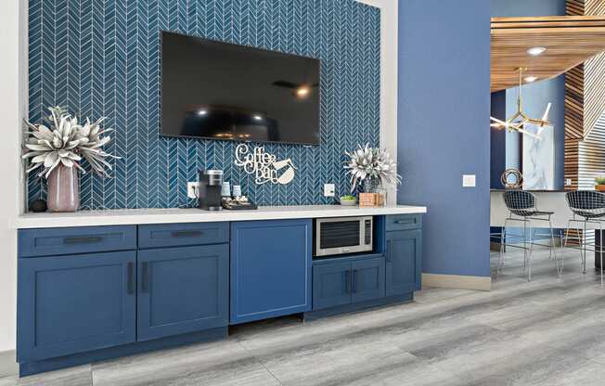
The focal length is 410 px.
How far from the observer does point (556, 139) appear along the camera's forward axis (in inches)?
300

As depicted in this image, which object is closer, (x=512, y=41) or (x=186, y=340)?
(x=186, y=340)

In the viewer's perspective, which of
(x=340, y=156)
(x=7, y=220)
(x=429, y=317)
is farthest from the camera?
(x=340, y=156)

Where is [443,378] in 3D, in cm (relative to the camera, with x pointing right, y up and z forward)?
(77, -101, 227)

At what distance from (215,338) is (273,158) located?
1564 millimetres

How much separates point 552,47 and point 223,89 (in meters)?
3.98

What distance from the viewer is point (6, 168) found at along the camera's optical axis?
7.55ft

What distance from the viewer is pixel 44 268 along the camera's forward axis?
226 centimetres

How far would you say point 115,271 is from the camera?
2438 millimetres

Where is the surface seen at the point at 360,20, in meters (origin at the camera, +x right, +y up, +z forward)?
(0.57, 1.70, 4.09)

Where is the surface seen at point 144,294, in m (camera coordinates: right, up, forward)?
(-0.96, -0.62, 2.52)

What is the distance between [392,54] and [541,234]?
520cm

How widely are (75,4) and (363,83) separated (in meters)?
2.51

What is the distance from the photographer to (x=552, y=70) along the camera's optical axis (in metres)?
5.75

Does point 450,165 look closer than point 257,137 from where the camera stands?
No

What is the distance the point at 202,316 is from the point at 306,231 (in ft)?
3.12

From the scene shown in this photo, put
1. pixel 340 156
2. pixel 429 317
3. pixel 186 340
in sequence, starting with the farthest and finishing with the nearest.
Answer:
pixel 340 156 > pixel 429 317 > pixel 186 340

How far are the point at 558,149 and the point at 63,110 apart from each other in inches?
314

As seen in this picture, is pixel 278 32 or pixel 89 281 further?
pixel 278 32

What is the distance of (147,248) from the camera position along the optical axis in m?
2.53

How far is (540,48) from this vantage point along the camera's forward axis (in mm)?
4859

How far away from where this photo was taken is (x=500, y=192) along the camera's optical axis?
18.2ft

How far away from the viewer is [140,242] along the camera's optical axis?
2.51 metres
